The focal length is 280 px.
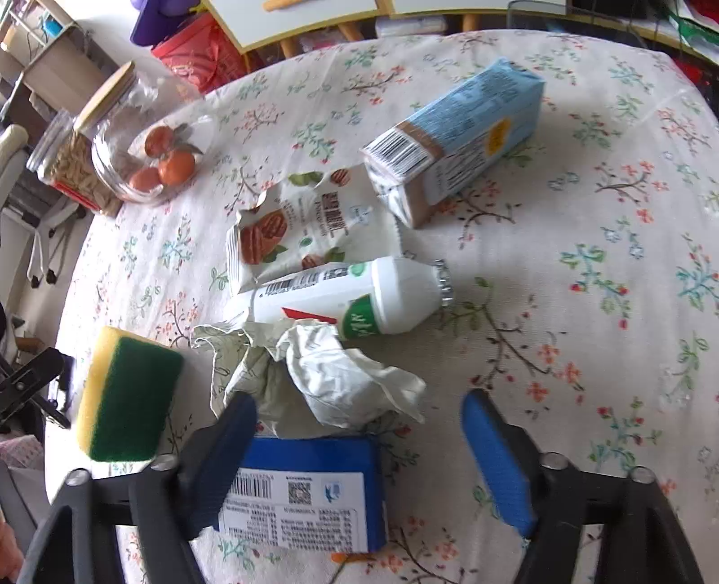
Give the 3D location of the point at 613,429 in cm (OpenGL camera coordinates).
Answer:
(12.9, -6.5, -11.4)

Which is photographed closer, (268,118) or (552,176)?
(552,176)

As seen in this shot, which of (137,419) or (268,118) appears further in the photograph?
(268,118)

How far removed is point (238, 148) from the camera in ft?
0.89

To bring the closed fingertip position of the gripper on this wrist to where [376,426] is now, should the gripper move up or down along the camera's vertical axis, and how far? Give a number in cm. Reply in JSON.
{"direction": "down", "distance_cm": 2.7}

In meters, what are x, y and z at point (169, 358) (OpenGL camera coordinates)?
(-0.132, -0.039, -0.190)

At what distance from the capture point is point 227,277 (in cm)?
21.8

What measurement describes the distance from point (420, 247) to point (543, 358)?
0.304 ft

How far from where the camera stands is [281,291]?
15.7 cm

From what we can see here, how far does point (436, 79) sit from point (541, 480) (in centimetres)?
29.4

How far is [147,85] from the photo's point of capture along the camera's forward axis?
199mm

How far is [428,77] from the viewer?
22.9 centimetres

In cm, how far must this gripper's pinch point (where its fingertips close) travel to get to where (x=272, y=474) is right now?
6.5

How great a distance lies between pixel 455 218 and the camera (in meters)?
0.18

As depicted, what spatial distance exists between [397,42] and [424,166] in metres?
0.25

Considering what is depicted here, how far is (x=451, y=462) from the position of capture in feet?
0.45

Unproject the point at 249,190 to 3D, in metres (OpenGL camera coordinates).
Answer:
(-0.092, 0.093, -0.242)

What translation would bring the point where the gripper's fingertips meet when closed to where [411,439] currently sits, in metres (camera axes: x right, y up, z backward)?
(0.025, -0.032, -0.019)

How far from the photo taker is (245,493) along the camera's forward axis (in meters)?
0.14

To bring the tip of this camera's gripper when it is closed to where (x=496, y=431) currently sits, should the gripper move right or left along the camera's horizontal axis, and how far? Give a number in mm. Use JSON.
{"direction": "right", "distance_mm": 39}

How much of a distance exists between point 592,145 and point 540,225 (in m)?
0.09

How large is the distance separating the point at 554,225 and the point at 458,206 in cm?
6.1

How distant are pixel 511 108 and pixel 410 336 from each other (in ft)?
0.47

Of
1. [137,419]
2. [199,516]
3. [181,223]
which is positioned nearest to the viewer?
[199,516]

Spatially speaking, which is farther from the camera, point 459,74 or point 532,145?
point 459,74

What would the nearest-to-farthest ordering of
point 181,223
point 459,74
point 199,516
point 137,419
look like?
point 199,516, point 137,419, point 459,74, point 181,223

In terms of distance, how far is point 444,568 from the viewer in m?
0.12
